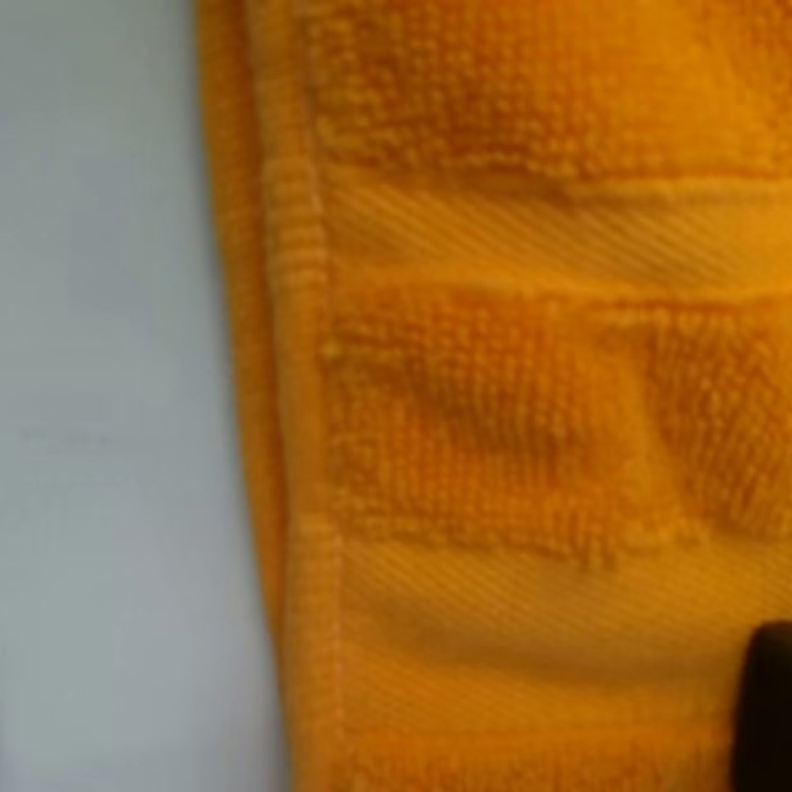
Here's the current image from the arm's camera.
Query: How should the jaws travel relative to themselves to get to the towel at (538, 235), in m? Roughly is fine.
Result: 0.02 meters right, 0.05 meters up, 0.01 meters back
